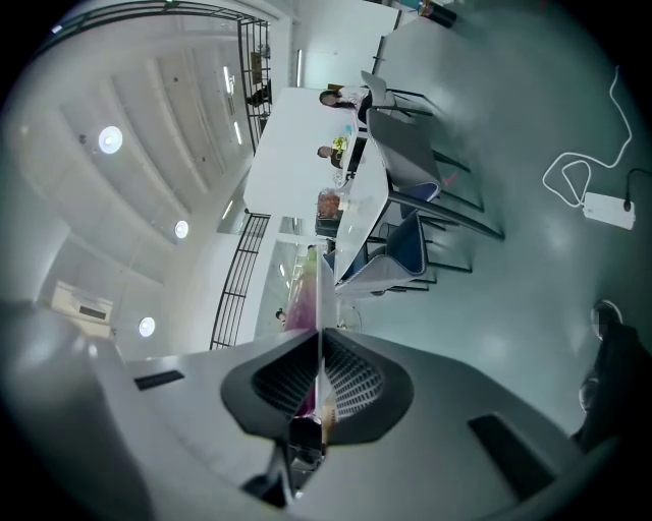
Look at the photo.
Q: please estimate depth for the spot at pixel (x=214, y=341)
(Unit: m) Just the number.
A: 3.48
Q: What distance separates the spot at pixel (x=225, y=154) from the spot at pixel (x=341, y=274), in m? Just the number.
A: 8.05
Q: Order the spot at pixel (x=194, y=264) and the spot at pixel (x=305, y=173) by distance to the camera: which is closest?
A: spot at pixel (x=305, y=173)
Q: Measure how far the spot at pixel (x=200, y=162) and the spot at pixel (x=194, y=264) are from each other. (Unit: m) Just the number.
A: 3.94
